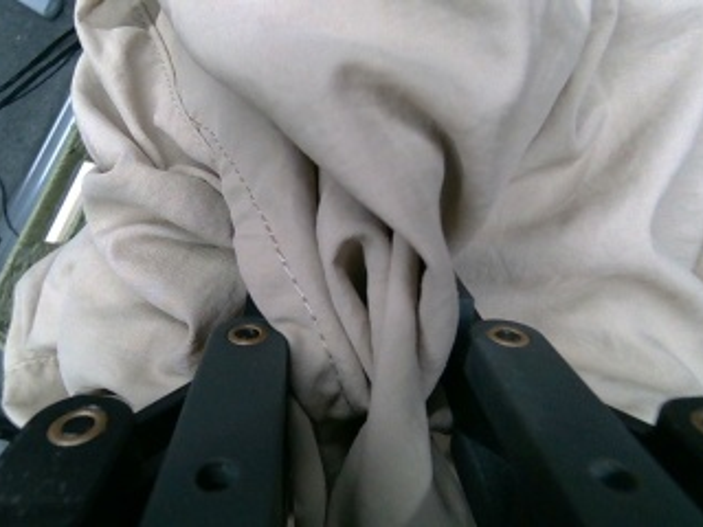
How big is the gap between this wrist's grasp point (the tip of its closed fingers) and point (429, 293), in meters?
0.034

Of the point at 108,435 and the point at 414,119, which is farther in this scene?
the point at 414,119

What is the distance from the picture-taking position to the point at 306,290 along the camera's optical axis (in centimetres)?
8.2

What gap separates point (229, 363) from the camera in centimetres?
6.9

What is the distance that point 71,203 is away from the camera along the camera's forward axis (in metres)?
0.390

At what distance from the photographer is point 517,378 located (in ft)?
0.220

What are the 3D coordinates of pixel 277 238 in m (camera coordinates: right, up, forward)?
(-0.013, 0.004, 0.084)

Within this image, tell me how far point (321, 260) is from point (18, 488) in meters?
0.053

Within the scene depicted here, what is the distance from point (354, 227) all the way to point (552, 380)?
0.126 ft

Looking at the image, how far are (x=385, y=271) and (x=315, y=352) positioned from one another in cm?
1.8

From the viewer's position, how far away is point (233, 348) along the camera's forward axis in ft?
0.240

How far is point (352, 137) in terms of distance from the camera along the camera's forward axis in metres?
0.079

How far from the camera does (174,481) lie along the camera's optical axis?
0.160ft

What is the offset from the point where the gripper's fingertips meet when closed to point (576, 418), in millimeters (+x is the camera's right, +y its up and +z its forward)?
(30, -23, -48)

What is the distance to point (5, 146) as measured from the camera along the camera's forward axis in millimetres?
1155

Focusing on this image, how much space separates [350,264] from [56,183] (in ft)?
1.253

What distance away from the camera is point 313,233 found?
8.5 cm

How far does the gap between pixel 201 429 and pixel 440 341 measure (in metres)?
0.039

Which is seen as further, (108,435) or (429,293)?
(429,293)

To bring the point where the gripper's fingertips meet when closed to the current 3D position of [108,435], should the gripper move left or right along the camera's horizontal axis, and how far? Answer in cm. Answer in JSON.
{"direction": "left", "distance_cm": 2.7}

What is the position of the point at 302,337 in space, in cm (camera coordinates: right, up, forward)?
(-0.9, -1.2, 8.1)

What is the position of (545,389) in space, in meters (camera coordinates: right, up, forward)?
(0.026, -0.017, 0.065)
